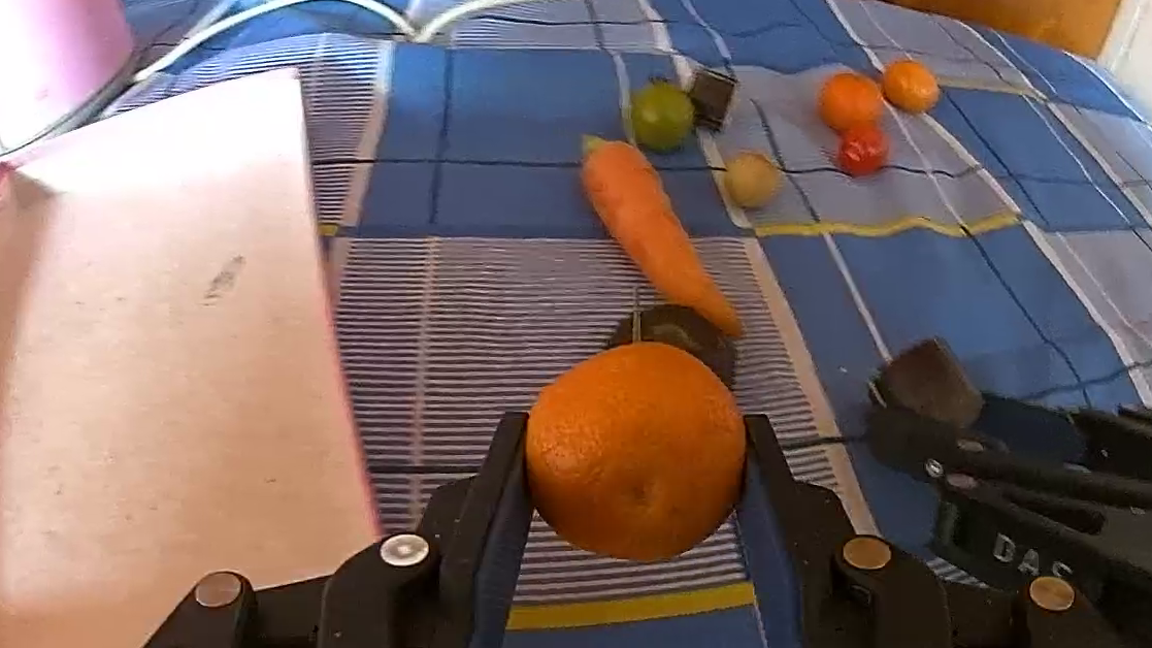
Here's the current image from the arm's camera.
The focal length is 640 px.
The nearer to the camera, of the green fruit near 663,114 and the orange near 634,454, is the orange.
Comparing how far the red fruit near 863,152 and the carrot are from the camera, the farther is the red fruit.
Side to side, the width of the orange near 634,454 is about 3.7 centimetres.
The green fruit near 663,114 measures 3.2 centimetres across.
